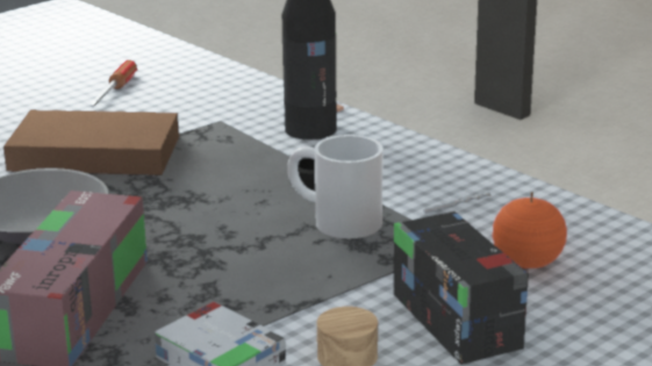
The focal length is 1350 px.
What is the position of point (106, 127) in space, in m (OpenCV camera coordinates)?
(-0.240, -0.061, 1.479)

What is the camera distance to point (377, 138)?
4.992 ft

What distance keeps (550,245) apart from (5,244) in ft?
1.693

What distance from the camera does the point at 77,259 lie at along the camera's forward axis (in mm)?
1125

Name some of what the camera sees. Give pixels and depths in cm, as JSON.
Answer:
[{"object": "mug", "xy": [343, 185], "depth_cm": 127.8}, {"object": "box", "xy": [460, 287], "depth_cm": 107.5}]

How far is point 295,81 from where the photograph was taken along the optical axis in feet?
4.904

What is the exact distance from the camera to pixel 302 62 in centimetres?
148.1

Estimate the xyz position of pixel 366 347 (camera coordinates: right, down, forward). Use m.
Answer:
(0.033, 0.133, 1.089)

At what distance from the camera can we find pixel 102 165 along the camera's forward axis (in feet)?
4.713

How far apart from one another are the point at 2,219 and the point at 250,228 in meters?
0.247

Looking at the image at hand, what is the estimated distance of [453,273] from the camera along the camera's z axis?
109.2 centimetres

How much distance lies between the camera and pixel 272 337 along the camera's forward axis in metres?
1.091

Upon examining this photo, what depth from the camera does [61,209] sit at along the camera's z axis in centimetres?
121.1
